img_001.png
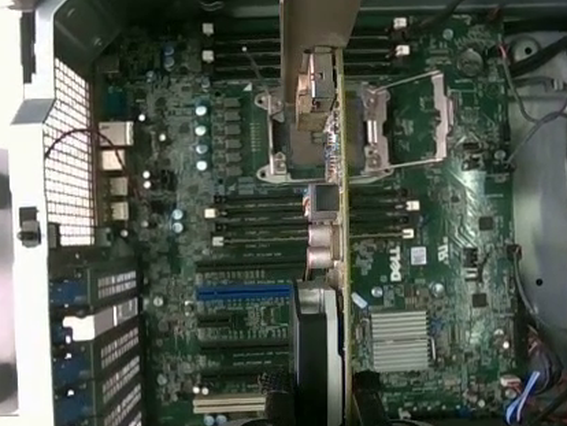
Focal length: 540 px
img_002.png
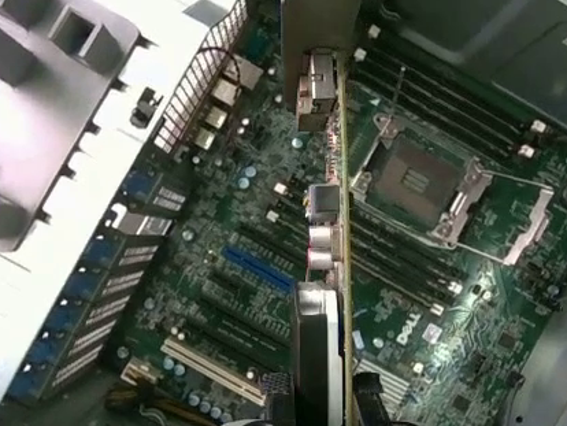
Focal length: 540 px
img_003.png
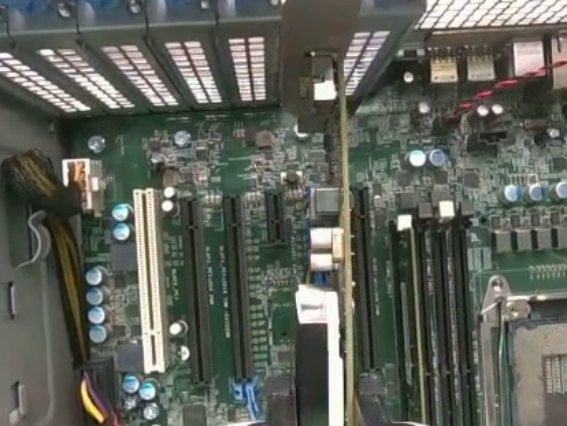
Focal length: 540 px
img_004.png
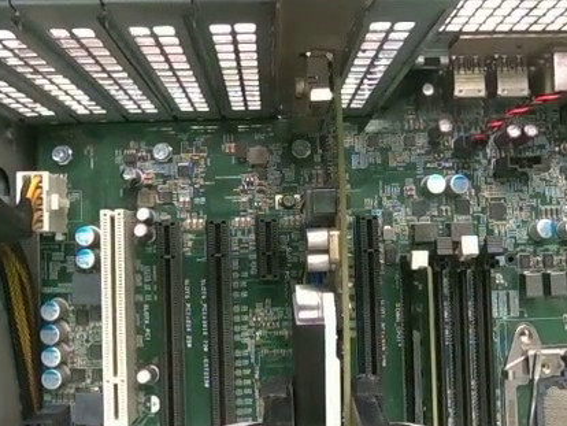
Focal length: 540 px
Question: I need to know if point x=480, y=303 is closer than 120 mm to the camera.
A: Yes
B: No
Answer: B

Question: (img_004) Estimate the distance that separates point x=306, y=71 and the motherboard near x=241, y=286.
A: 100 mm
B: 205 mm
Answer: A

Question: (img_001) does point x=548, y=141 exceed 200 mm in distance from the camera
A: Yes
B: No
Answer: A

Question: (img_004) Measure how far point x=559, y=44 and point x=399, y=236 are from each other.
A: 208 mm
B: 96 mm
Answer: B

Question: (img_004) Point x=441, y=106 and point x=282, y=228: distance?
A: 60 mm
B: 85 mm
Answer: B

